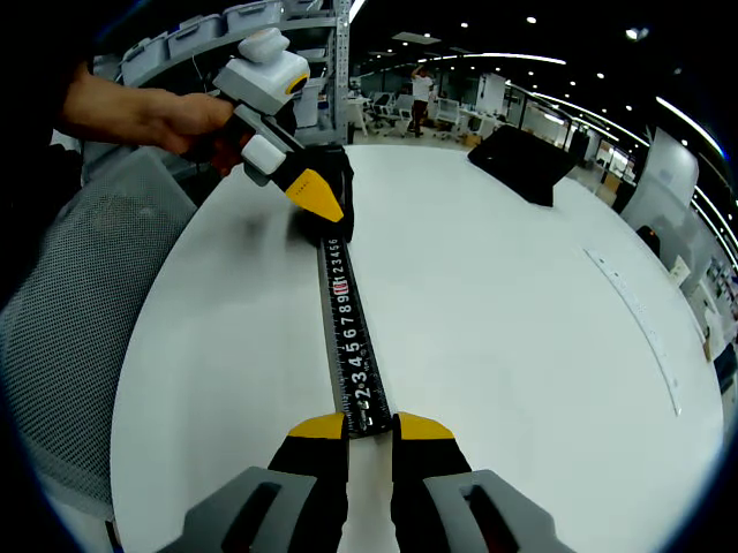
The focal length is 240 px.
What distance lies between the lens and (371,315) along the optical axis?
0.18 metres

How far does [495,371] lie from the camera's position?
0.488ft

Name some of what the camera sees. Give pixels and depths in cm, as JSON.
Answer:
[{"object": "blade", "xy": [348, 341], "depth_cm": 14.7}, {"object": "case", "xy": [337, 190], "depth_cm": 20.1}]

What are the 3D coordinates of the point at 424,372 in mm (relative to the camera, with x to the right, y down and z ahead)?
(34, 51, 149)

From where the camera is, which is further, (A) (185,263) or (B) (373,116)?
(B) (373,116)

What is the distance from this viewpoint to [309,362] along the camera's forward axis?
0.15 m

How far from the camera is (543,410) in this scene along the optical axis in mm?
126

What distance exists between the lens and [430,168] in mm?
404

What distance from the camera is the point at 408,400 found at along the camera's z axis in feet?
0.45

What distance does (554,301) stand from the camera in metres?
0.20

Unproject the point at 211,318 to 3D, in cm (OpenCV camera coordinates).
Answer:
(-13.0, 2.1, 16.6)

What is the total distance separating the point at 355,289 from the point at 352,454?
0.11 metres

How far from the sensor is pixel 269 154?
6.16 inches

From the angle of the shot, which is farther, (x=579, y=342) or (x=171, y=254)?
(x=171, y=254)

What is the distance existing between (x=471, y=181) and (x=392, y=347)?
1.198 feet

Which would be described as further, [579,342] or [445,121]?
[445,121]

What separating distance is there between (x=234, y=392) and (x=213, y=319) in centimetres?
6.7

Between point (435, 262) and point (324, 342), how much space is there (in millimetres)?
126
